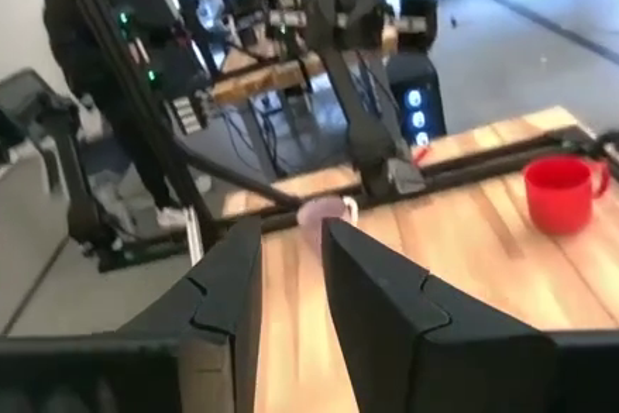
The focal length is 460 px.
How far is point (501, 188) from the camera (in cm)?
81.6
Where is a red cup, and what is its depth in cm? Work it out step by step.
Location: (563, 193)
Opposite edges: (566, 155), (566, 234)
Size in pixels = 234 - 155 = 79 px
True size ≈ 11.7 cm
Distance = focal length · true size / size in pixels = 460 · 11.7 / 79 = 68.1 cm
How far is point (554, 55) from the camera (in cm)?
290.9
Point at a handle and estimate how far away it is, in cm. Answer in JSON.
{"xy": [350, 202], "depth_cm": 80.9}
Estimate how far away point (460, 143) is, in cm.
96.2
